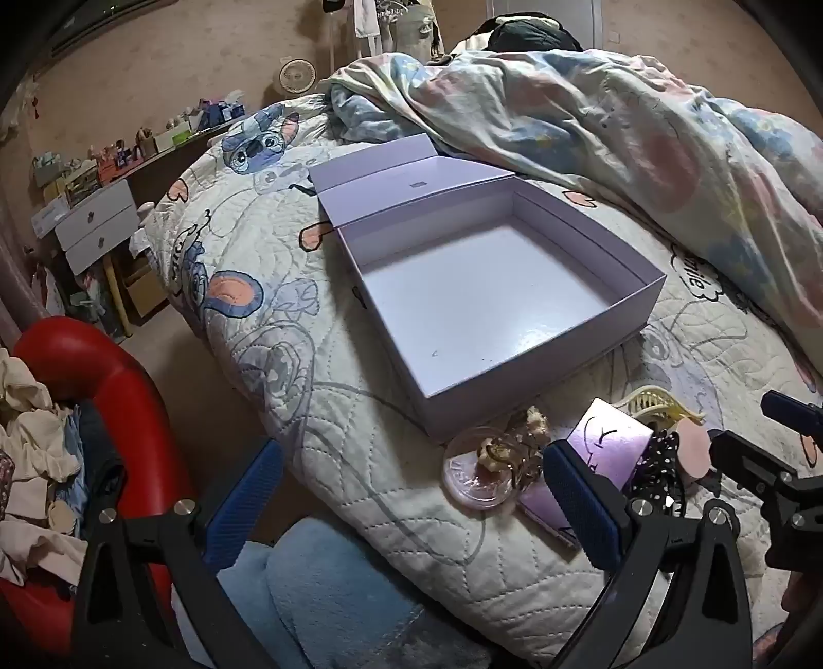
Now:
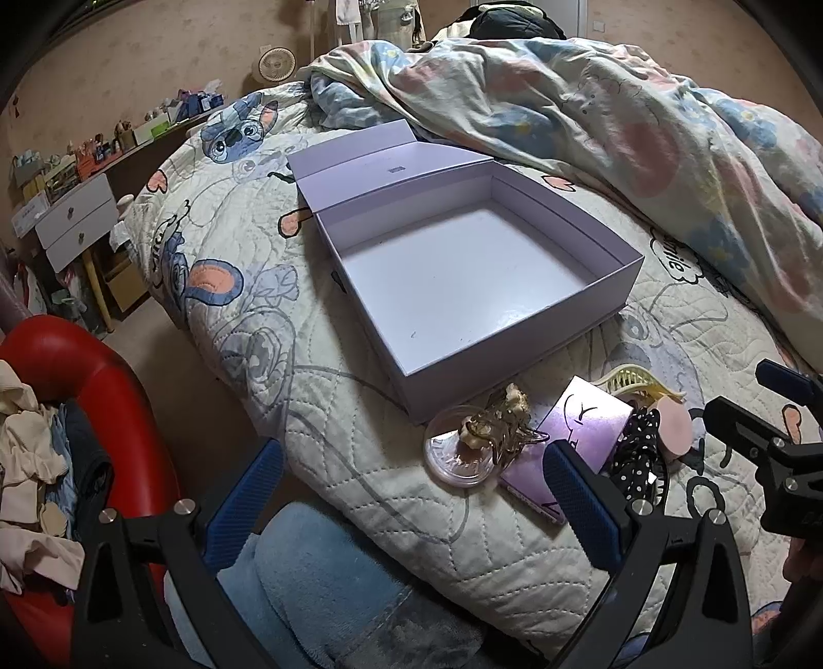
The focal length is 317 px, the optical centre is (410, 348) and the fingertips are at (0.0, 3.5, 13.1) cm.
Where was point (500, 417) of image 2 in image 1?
[520, 440]
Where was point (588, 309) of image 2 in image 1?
[611, 329]
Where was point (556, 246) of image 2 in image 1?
[579, 264]
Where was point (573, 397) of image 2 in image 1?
[593, 419]
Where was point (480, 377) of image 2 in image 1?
[502, 398]
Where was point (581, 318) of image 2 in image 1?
[604, 338]
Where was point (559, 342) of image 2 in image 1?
[581, 363]
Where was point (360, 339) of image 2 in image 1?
[380, 357]
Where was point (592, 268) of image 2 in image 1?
[614, 287]
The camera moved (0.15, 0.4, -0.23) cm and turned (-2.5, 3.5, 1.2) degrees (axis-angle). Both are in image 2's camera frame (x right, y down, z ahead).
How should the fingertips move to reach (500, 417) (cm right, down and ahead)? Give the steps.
In image 1: (520, 440)
Lens distortion: small
With the camera's turn undone = (520, 440) rotated by (2.5, -3.5, -1.2) degrees = (499, 422)
Shift in y = 422 − 417 = 5 px, too small to triangulate
Estimated depth ≈ 18.3 cm
Right of the camera ≈ 5.5 cm
Down from the camera ≈ 4.2 cm
From the fingertips = (right, down, depth) − fingertips = (5.5, 4.2, 18.3) − (0.0, 3.5, 13.1) = (5.5, 0.7, 5.2) cm
Is that point where the fingertips would close? no
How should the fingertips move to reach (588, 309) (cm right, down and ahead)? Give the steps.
In image 1: (611, 329)
Lens distortion: too large to triangulate
Estimated depth ≈ 20.8 cm
Right of the camera ≈ 13.3 cm
Down from the camera ≈ -2.9 cm
From the fingertips = (right, down, depth) − fingertips = (13.3, -2.9, 20.8) − (0.0, 3.5, 13.1) = (13.3, -6.4, 7.7) cm
Is that point where the fingertips would close? no
